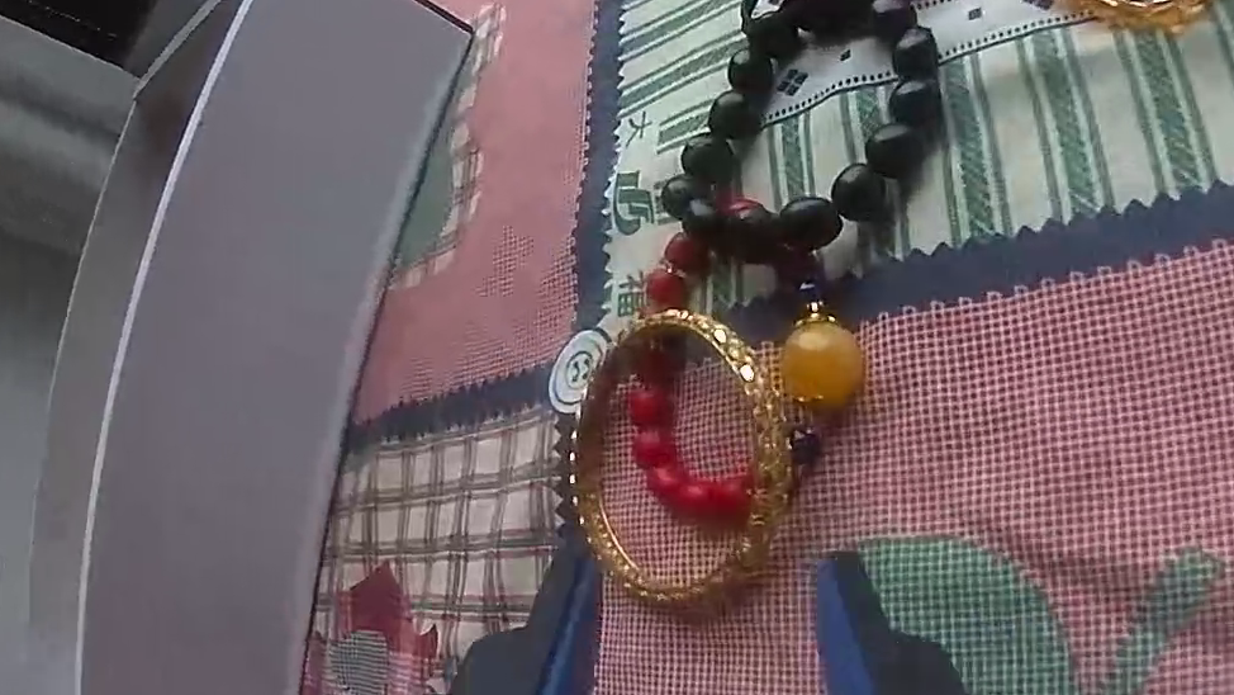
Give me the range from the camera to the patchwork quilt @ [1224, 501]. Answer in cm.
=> 10.9 centimeters
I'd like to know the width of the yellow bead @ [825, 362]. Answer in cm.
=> 1.8 centimeters
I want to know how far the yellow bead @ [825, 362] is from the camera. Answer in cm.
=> 15.3 centimeters
